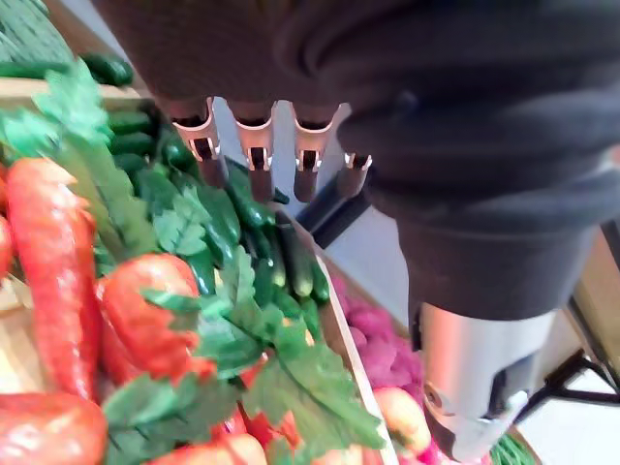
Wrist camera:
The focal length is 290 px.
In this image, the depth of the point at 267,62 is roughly 66 mm.
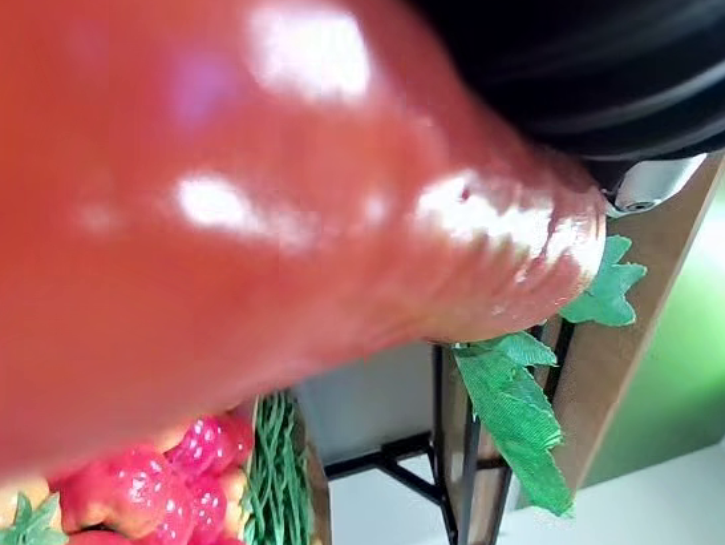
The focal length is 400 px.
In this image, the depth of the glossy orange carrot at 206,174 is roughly 54 mm.
